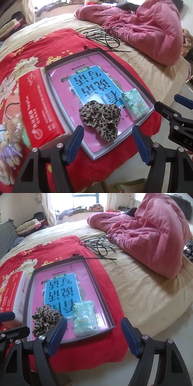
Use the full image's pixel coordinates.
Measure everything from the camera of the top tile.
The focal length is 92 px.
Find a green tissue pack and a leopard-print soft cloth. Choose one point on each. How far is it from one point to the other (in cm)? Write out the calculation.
Green tissue pack: pixel (134, 105), depth ≈ 22.6 cm
Leopard-print soft cloth: pixel (100, 118), depth ≈ 19.3 cm
Difference in the image plane ≈ 8.6 cm
Depth difference = 22.6 − 19.3 = 3.3 cm
Distance = √(difference in the image plane² + depth difference²) = √(8.6² + 3.3²) = 9.2 cm
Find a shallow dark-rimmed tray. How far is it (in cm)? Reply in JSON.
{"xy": [129, 79], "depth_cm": 29.1}
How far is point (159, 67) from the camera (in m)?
0.41
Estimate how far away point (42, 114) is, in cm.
12.6
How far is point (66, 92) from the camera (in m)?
0.24
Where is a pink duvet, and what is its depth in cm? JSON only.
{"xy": [147, 31], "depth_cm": 34.3}
